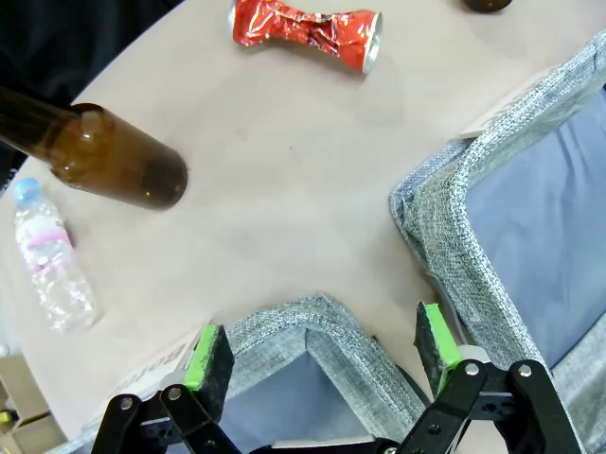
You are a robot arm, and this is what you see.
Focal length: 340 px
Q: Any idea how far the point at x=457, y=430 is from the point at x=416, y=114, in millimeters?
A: 236 millimeters
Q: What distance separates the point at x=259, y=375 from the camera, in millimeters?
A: 245 millimeters
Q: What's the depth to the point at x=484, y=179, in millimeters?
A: 230 millimeters
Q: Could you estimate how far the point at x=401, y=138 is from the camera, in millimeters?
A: 250 millimeters
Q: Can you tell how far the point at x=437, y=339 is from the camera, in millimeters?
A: 109 millimeters
